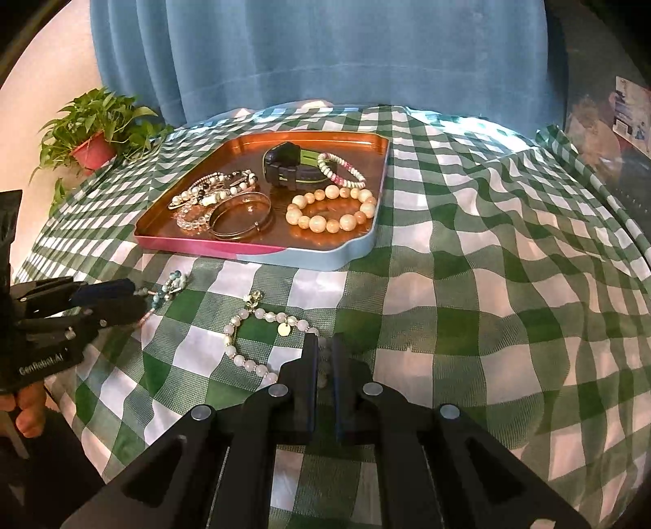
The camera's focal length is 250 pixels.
the point at (438, 121) further from lens than the black-and-green watch seen at (285, 167) Answer: Yes.
In this picture, how far from the camera is the tray seen at (204, 246)? No need to be exact. Answer: 18 centimetres.
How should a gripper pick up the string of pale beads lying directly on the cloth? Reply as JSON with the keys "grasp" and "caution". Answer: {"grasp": "Pinch a few beads lightly from above and lift slowly", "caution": "Avoid pulling hard on the string or catching the cloth beneath"}
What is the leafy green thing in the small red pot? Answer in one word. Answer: Plant
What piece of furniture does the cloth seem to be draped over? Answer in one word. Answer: Table
